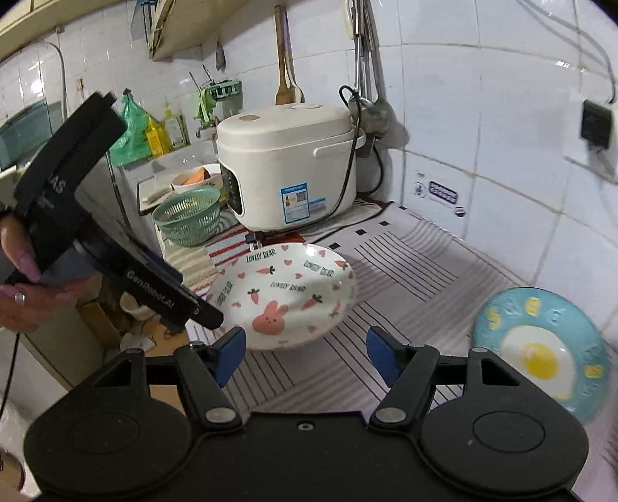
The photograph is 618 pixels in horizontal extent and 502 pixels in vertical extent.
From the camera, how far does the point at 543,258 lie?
31.3cm

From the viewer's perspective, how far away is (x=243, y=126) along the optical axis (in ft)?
1.307

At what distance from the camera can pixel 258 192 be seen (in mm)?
437

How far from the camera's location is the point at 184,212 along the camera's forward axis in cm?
55.8

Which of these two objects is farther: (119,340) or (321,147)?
(119,340)

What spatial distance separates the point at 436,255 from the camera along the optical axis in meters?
0.414

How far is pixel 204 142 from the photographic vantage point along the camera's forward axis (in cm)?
127.3

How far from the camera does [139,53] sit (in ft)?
3.423

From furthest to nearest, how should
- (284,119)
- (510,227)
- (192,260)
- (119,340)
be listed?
1. (119,340)
2. (192,260)
3. (284,119)
4. (510,227)

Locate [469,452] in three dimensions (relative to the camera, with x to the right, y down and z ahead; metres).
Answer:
(0.031, 0.036, 0.040)

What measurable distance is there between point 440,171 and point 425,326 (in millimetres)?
265

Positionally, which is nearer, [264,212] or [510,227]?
[510,227]

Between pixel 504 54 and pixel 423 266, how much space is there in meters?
0.334

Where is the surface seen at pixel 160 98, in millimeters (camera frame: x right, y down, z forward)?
(-794, -907, 1236)

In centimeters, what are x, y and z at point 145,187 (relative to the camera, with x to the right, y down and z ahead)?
(-50.2, -24.2, 77.7)

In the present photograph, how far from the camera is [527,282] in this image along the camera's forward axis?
347mm

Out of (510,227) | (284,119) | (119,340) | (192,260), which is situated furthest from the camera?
(119,340)

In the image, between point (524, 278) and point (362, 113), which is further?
point (362, 113)

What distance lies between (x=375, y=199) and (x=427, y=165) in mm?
158

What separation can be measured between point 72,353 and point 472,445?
4.692ft

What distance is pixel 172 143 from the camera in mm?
1332

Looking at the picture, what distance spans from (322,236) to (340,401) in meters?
0.289

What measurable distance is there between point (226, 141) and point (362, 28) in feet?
1.015
